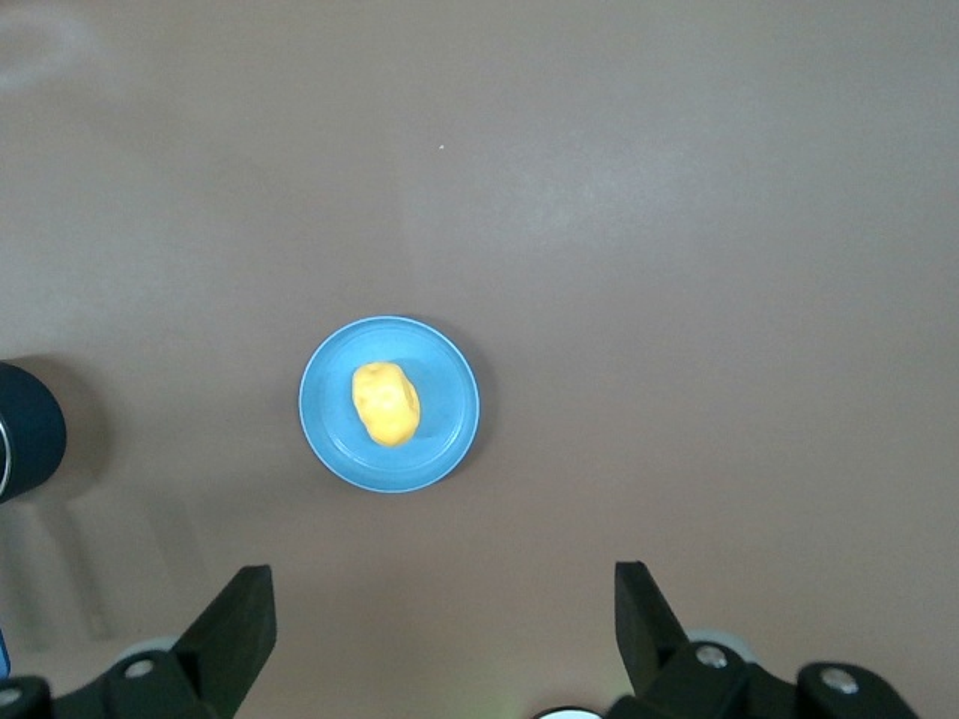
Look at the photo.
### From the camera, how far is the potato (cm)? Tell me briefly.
Looks like 58.8 centimetres.

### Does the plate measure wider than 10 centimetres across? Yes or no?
yes

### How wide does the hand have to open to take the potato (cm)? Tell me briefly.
Looks like 6.4 centimetres.

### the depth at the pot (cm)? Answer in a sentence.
It's about 60.7 centimetres away.

